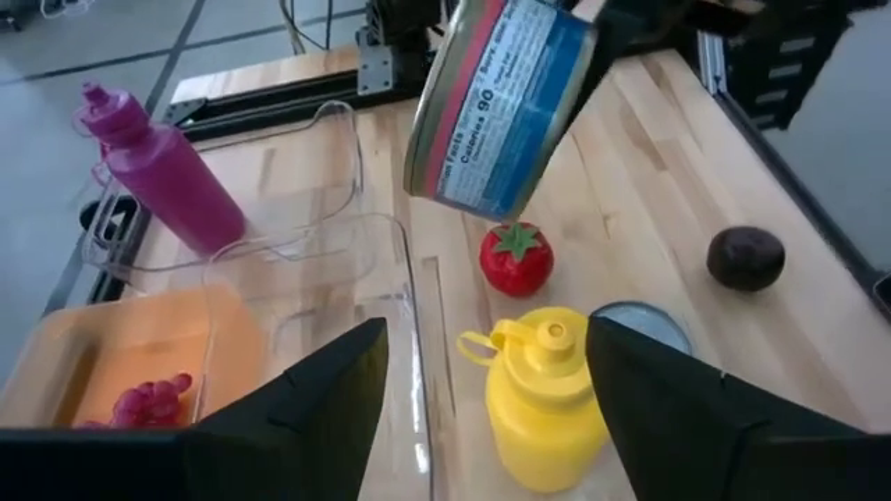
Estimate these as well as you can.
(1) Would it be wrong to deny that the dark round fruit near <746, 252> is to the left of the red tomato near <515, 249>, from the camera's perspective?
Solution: no
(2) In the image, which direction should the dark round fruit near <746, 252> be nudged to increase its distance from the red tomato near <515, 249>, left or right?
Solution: right
